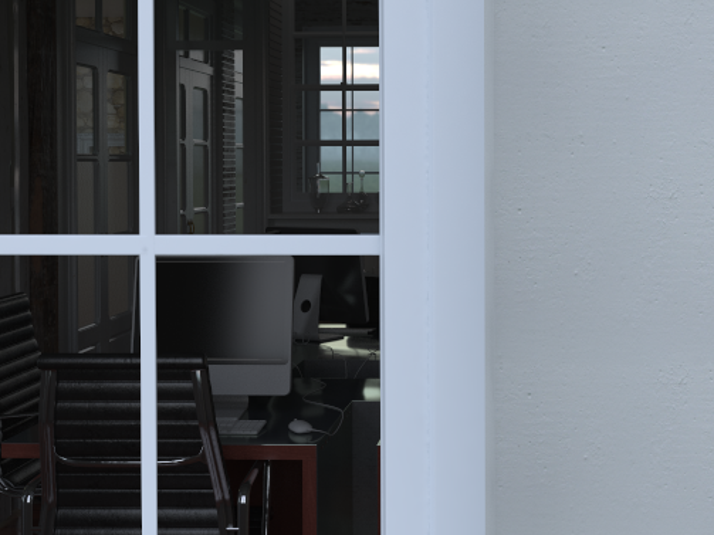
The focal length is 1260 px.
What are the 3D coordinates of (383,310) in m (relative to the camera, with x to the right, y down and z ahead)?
(0.03, 0.05, 1.42)

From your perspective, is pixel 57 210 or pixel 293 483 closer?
pixel 293 483

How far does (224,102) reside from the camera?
8693 mm

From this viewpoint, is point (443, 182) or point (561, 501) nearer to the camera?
point (443, 182)

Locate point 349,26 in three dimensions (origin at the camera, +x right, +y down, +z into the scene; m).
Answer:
(-0.04, -1.42, 7.37)

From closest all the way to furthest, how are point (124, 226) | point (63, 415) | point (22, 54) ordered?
point (63, 415)
point (22, 54)
point (124, 226)

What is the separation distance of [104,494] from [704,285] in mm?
2251

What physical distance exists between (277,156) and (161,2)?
1081 mm

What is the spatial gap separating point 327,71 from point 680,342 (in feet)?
19.9

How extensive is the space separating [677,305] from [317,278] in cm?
403

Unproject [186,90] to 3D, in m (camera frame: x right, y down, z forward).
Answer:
(-1.06, -1.11, 7.96)

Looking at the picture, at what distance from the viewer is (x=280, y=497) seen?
4535mm

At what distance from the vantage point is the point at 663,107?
1471 millimetres

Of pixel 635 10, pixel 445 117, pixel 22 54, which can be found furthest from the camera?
pixel 22 54

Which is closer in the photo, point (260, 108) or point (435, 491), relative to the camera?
point (435, 491)

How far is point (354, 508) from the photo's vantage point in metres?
4.11

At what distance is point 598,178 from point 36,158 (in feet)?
14.8

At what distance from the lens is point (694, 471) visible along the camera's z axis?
150 centimetres

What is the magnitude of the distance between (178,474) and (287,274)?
2.49ft

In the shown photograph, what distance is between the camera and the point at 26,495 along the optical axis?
3394mm

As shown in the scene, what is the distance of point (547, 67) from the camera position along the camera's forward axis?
1488 millimetres

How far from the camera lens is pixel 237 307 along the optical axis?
12.7 feet

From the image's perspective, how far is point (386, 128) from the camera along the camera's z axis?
140 centimetres
